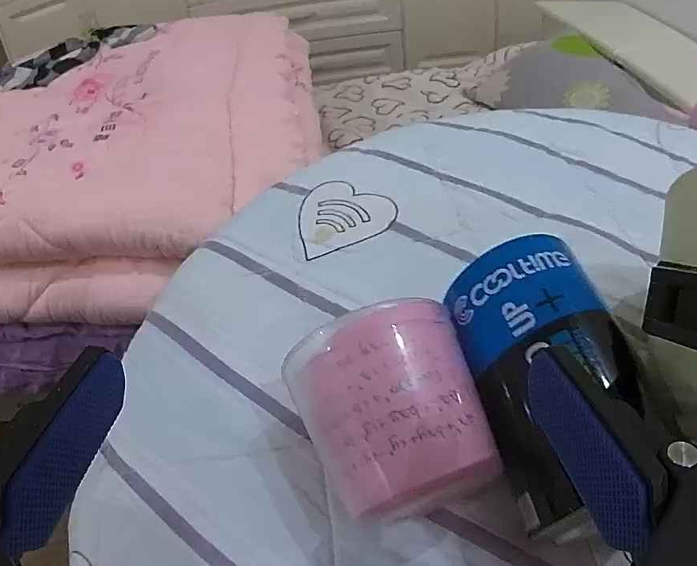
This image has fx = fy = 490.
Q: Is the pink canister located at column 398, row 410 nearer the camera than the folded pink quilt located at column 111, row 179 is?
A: yes
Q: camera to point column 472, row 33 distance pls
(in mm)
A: It's roughly 1762 millimetres from the lens.
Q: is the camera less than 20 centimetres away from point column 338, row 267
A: no
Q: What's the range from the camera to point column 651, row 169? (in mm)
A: Looks like 312 millimetres.
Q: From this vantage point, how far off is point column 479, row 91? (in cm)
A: 125.5 centimetres or so.
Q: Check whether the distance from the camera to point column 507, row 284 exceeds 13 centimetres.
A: yes
